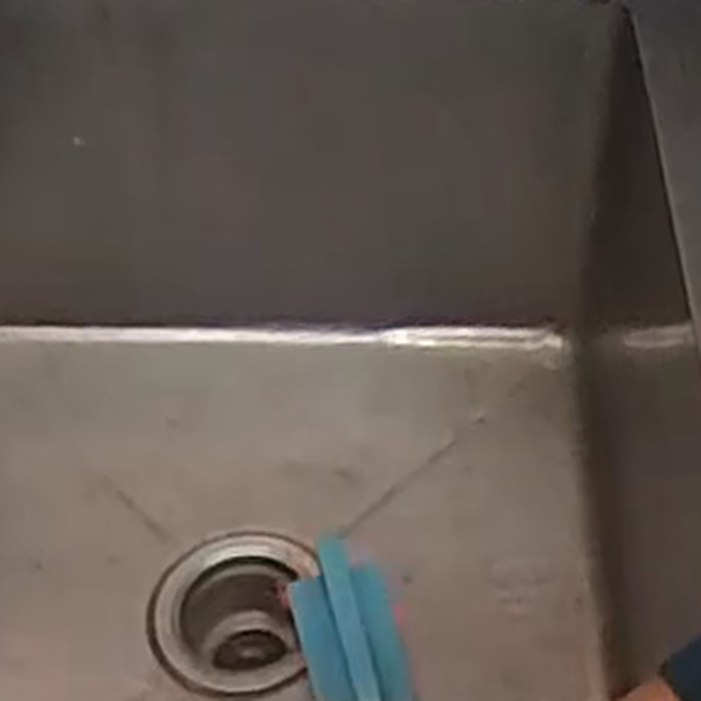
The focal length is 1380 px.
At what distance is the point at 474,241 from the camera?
1023 millimetres

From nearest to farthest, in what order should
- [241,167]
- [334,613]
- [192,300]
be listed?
[334,613] → [241,167] → [192,300]

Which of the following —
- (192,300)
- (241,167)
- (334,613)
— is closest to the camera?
(334,613)

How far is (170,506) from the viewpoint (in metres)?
0.938

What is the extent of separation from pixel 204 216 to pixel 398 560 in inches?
11.13

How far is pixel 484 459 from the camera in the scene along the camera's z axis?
0.934m

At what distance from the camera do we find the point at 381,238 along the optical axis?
3.347 ft

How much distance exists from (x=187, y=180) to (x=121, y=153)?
49 mm

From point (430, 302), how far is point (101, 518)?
12.07 inches

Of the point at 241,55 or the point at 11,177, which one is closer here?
the point at 241,55

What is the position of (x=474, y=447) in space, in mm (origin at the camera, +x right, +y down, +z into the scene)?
(85, 66, 940)

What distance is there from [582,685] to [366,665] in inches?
5.47

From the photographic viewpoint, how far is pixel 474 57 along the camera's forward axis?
843mm

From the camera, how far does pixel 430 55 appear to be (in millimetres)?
834

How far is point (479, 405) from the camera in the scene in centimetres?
100.5

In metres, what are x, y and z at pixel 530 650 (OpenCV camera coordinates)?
(0.111, 0.184, 0.846)

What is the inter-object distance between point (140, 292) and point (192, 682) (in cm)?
31.5

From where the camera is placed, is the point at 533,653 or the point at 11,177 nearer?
the point at 533,653

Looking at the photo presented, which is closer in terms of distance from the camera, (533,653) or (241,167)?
(533,653)

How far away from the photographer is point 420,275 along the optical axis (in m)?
1.053

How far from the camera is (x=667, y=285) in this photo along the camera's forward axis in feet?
3.511

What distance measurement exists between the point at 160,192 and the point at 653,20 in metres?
0.371

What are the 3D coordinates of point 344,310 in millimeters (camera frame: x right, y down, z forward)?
(-4, -32, 1075)
